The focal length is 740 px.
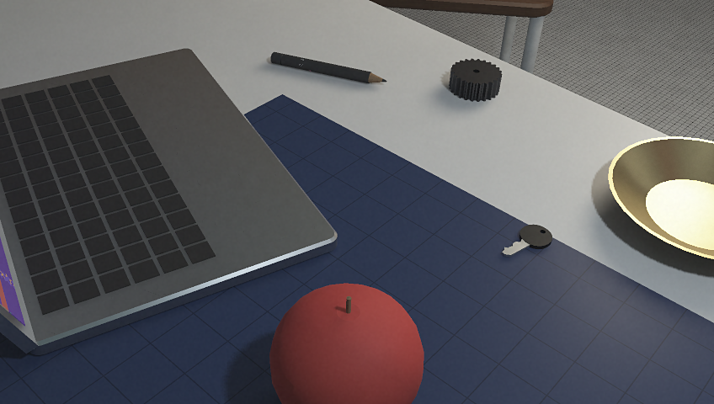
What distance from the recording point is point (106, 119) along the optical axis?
2.014ft

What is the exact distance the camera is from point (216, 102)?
641mm

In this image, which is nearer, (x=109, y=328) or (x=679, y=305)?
(x=109, y=328)

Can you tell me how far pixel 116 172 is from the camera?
0.56m

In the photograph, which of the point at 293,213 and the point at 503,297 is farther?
the point at 293,213

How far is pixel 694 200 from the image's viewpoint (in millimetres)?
569

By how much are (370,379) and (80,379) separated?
0.18 metres

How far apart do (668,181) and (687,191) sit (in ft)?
0.05

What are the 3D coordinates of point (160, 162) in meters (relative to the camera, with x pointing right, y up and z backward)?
(-0.151, 0.031, -0.572)

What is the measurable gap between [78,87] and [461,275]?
378 millimetres

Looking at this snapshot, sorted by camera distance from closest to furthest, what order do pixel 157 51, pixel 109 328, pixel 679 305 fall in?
pixel 109 328 → pixel 679 305 → pixel 157 51

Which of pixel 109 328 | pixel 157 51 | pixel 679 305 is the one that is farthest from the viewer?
pixel 157 51

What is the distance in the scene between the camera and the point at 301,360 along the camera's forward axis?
1.205 feet

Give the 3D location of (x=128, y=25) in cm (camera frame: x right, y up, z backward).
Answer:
(-23.7, 18.3, -77.1)

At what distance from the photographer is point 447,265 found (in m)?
0.51

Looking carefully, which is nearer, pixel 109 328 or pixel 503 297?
pixel 109 328

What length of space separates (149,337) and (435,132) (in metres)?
0.30

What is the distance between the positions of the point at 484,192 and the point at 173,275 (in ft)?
0.80

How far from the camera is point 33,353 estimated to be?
17.38 inches

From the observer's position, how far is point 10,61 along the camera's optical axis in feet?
2.33

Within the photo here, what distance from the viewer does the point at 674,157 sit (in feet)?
1.95

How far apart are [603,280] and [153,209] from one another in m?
0.32

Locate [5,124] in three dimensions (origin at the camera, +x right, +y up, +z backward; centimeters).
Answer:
(-28.5, 6.2, -60.4)
